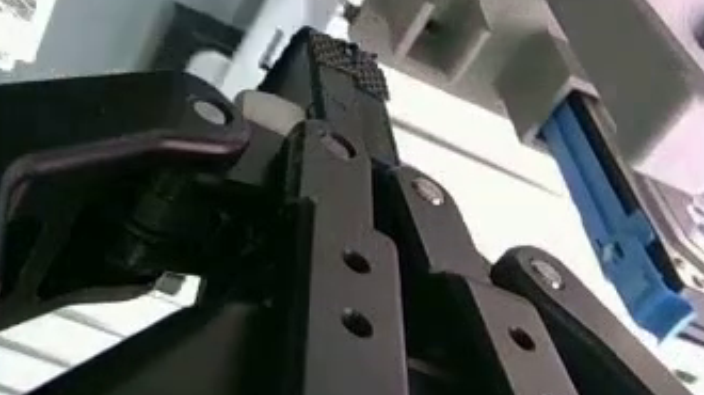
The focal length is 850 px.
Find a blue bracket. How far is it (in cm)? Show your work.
Position in the image: (619, 231)
Opposite edges: (589, 234), (639, 209)
Apparent span = √((639 − 589)² + (234 − 209)²) = 56 px
Actual span ≈ 2.0 cm
Depth = focal length × actual span / apparent span = 850 × 2.0 / 56 = 30.4 cm
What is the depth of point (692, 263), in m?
0.27
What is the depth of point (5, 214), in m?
0.08
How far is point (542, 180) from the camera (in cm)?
42.9
